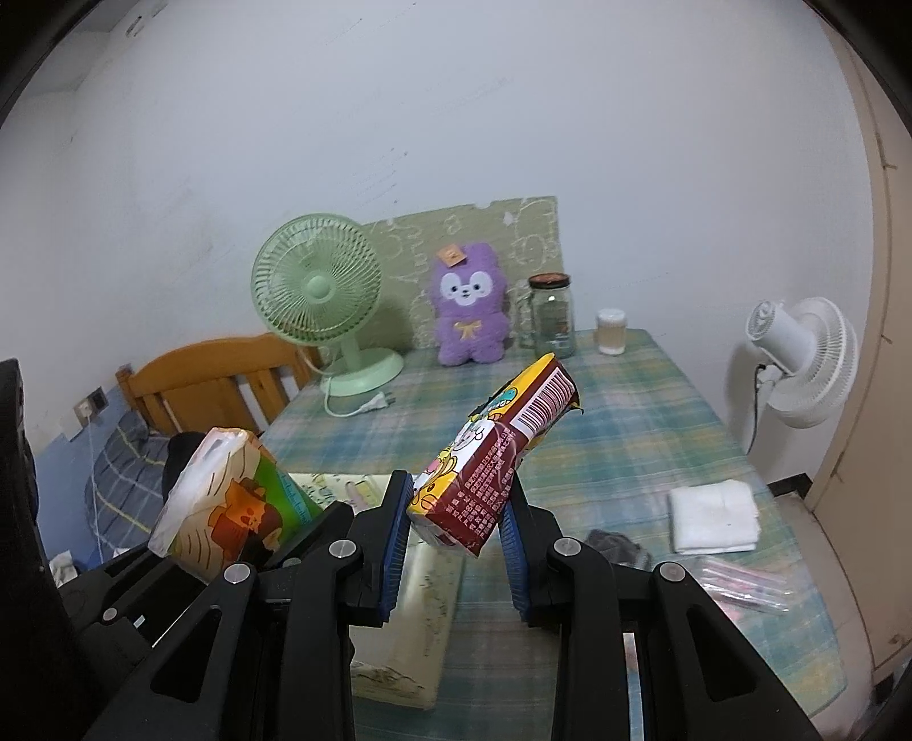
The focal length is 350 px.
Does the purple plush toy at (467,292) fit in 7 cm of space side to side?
No
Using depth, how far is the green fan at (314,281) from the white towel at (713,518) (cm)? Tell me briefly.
Approximately 57.4 cm.
